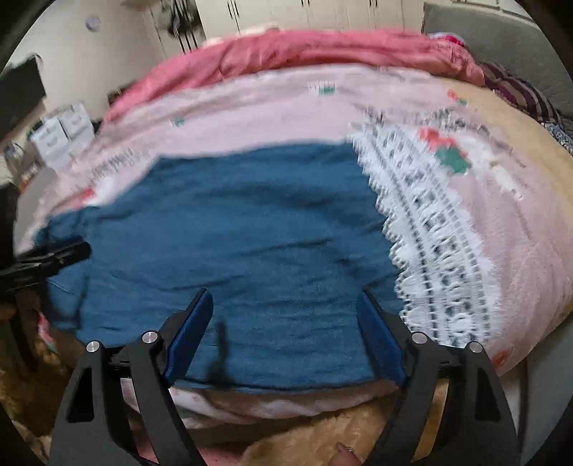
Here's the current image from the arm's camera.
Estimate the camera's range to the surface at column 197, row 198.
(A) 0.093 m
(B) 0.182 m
B
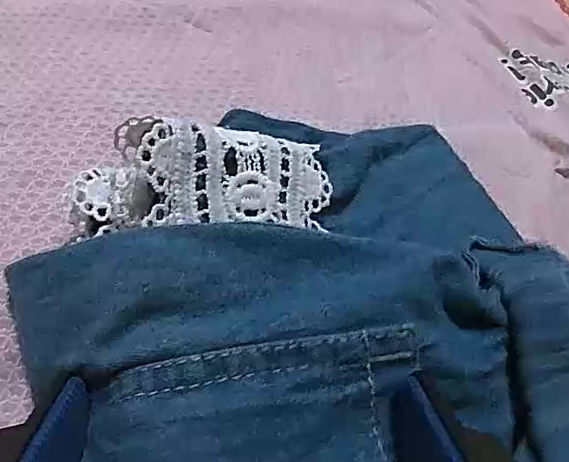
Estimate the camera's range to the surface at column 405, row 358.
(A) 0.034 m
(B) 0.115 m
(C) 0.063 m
B
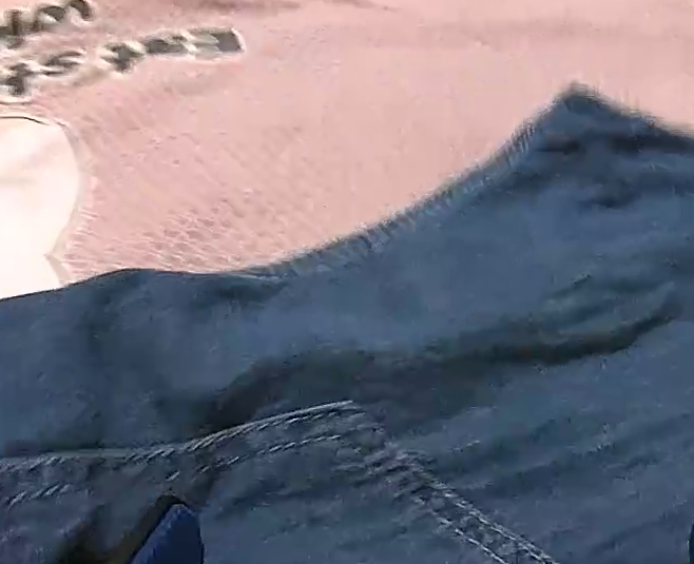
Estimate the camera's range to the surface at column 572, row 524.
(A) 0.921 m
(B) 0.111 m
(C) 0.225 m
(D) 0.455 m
B
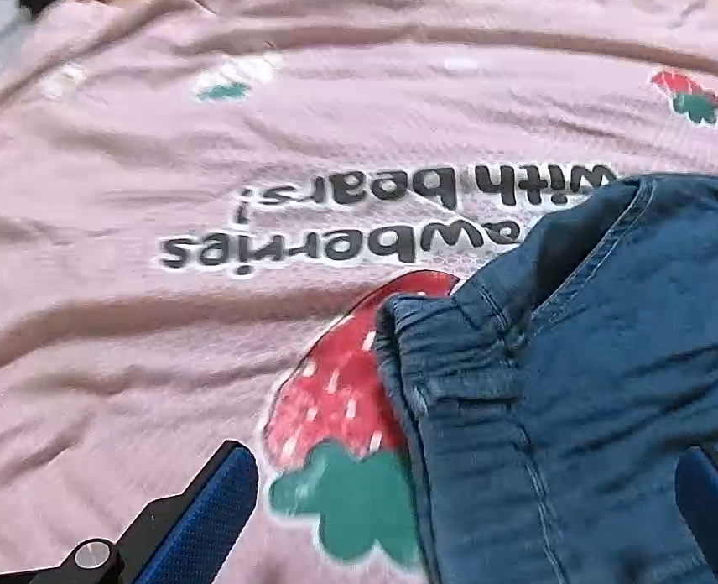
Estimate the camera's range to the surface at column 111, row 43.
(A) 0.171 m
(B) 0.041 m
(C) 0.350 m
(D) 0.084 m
C
